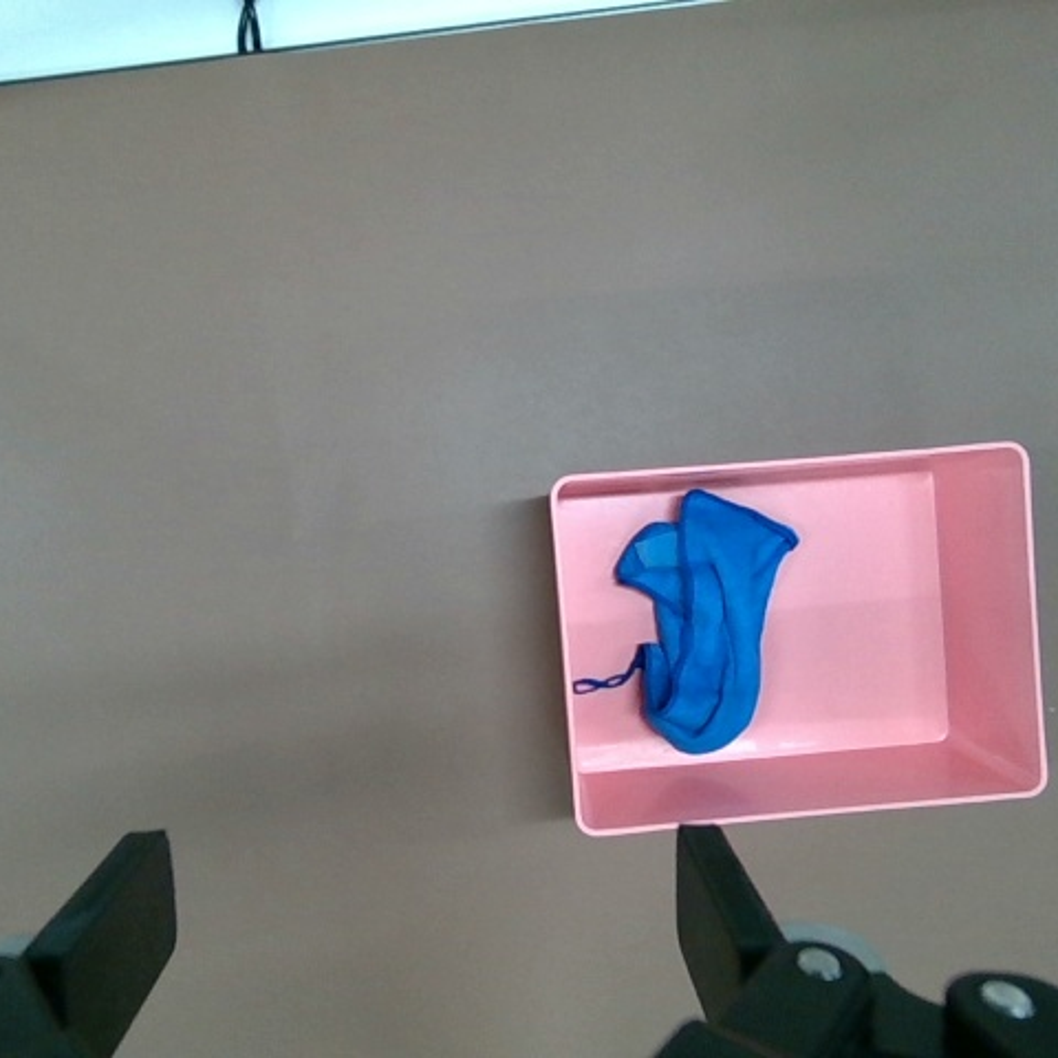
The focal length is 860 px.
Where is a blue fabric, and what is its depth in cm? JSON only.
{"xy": [710, 618], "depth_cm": 62.9}
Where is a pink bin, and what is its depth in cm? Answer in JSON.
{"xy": [973, 642], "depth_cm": 63.1}
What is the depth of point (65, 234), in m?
0.648
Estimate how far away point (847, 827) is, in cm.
67.0
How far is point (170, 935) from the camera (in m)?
0.147
